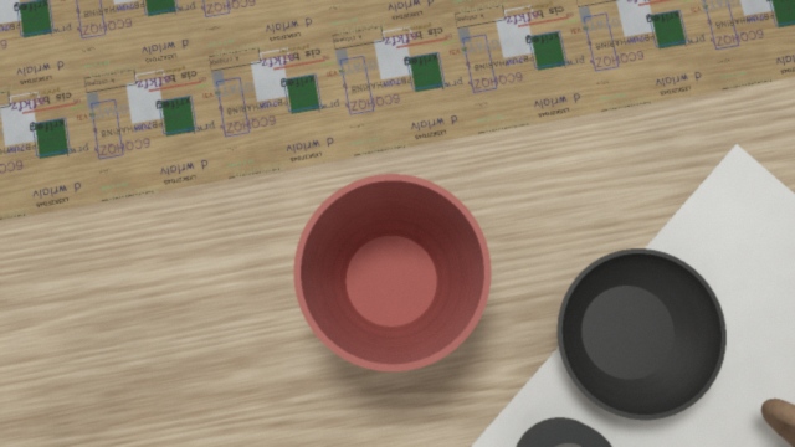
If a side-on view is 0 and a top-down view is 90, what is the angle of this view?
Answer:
83°
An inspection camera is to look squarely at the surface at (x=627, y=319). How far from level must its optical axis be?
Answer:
90°
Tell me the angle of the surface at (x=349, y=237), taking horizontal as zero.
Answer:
76°
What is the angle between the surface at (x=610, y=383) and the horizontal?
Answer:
45°
